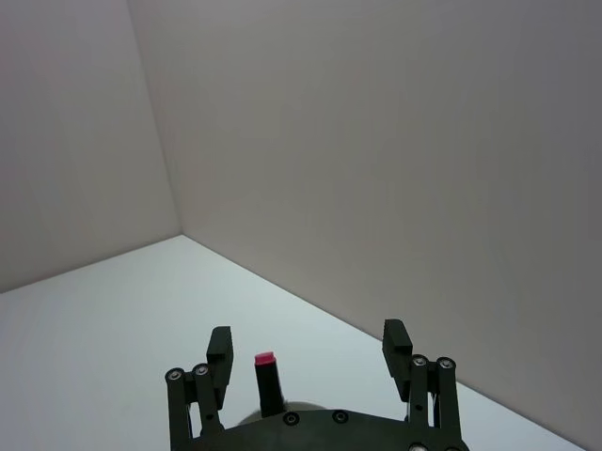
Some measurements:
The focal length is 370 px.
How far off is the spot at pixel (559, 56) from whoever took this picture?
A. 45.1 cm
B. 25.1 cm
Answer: B. 25.1 cm
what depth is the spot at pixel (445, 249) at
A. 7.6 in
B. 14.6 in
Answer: B. 14.6 in
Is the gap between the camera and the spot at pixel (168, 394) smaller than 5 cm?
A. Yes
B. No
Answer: B. No
